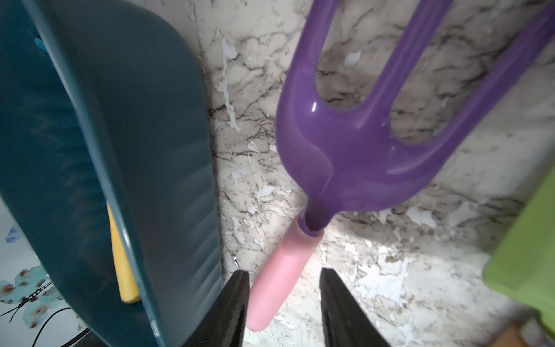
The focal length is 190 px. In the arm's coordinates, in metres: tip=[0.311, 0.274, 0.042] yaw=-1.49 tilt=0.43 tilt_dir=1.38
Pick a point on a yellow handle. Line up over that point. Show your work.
Yellow handle: pixel (130, 295)
Going straight down, the gripper lands at: (298, 262)
Offset right in the image: about -0.158 m
Offset up in the image: about -0.084 m
Image right, in the arm's axes = (cos(yaw), sin(yaw)) = (cos(-1.49), sin(-1.49)) = (0.081, -0.997)
Image up, in the arm's axes = (-sin(yaw), cos(yaw)) = (0.997, 0.081)
Move = offset right * image right + offset up * image up = -0.158 * (0.081, -0.997) + (-0.084) * (0.997, 0.081) = (-0.097, 0.151) m
New position = tip + move = (0.311, 0.274) + (-0.097, 0.151) = (0.214, 0.425) m
Distance to move = sqrt((-0.097)^2 + 0.151^2) = 0.179 m
Lined up to begin with (within 0.02 m)? 0.179 >= 0.02, so no
